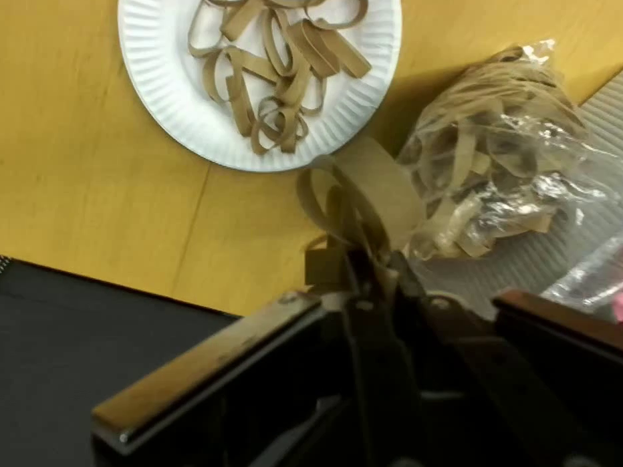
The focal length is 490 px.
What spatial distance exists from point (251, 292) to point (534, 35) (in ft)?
1.206

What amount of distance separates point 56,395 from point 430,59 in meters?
0.470

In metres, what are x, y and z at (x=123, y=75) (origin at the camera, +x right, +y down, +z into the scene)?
(-0.161, -0.136, 0.415)

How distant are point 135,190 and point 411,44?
11.30 inches

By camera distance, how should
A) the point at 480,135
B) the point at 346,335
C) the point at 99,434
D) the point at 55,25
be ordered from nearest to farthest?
the point at 99,434 < the point at 346,335 < the point at 480,135 < the point at 55,25

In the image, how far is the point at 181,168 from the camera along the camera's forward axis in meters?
0.464

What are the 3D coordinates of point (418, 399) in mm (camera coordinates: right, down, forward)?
(20, 31, 91)

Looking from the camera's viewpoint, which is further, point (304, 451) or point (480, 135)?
point (480, 135)

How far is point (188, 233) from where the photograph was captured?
504 millimetres

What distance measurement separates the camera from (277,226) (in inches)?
19.84

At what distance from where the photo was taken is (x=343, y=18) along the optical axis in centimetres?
39.5

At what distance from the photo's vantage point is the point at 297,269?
535mm

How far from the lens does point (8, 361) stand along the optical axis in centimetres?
48.0

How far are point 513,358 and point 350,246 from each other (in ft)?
0.247

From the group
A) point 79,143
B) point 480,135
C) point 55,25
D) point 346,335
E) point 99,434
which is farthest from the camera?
point 79,143

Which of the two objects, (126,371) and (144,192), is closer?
(144,192)

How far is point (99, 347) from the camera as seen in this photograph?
1.706 feet

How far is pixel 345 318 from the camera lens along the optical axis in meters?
0.127

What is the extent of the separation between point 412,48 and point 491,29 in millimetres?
65

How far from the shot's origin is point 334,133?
44.2 cm

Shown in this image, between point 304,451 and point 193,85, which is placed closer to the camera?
point 304,451

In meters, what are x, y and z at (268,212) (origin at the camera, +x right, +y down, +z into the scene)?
(-0.044, -0.022, 0.494)
